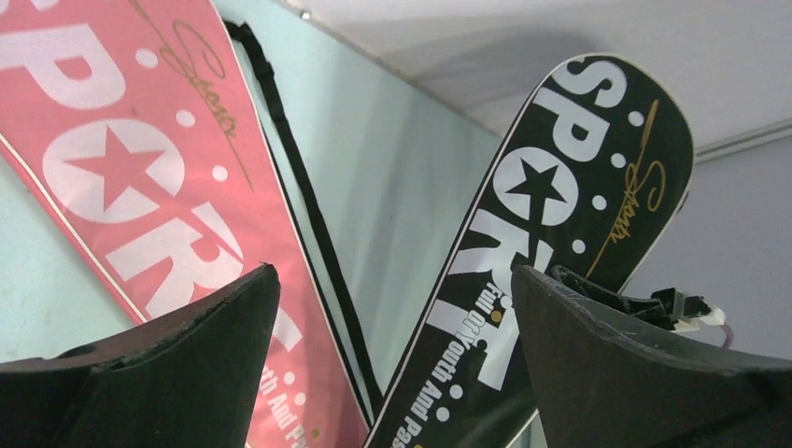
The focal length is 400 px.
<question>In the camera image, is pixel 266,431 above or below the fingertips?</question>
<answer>Below.</answer>
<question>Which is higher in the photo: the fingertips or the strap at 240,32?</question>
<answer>The strap at 240,32.</answer>
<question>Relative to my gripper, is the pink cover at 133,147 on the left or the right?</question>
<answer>Left.</answer>
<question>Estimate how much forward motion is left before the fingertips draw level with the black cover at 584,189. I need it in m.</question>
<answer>0.214 m.</answer>
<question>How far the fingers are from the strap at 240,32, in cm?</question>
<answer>44.8 cm.</answer>
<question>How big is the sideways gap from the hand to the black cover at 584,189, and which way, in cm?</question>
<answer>Right by 19.8 cm.</answer>
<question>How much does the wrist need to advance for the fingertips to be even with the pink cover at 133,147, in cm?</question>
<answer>20.4 cm.</answer>
